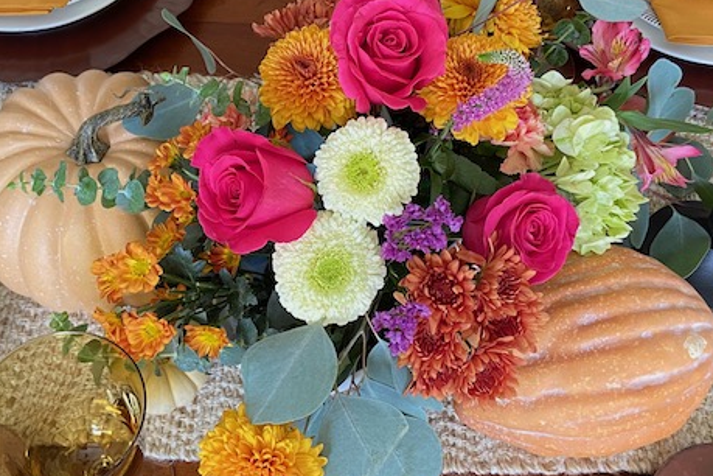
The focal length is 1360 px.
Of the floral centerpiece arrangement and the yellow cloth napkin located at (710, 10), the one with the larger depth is the yellow cloth napkin.
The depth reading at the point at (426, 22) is 83.8 cm.
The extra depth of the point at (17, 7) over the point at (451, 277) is 36.0 cm.
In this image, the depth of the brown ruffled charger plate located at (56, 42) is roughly 123.4 cm.
